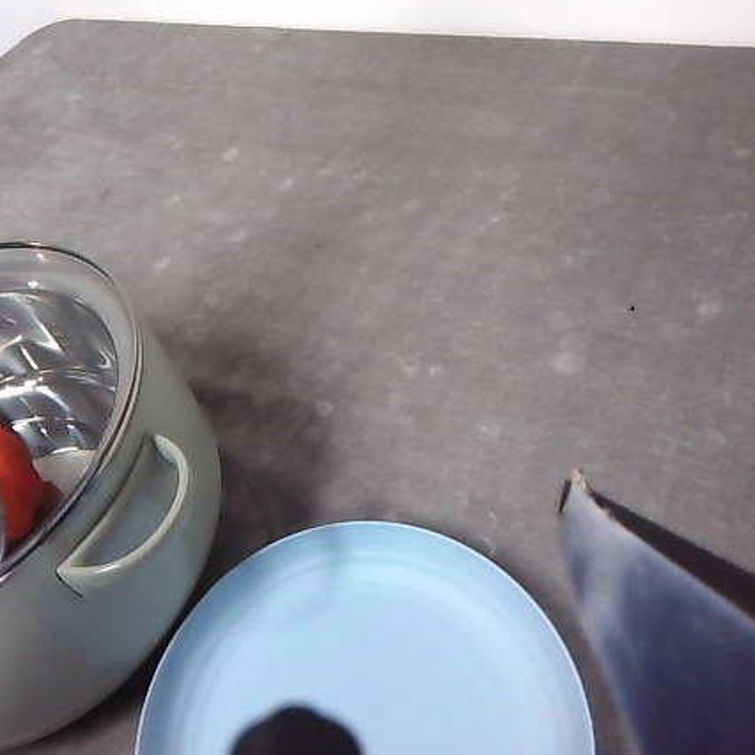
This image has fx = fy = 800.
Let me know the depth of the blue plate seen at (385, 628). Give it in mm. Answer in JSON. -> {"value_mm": 396}
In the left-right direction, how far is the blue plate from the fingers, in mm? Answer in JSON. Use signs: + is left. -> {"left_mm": -51}
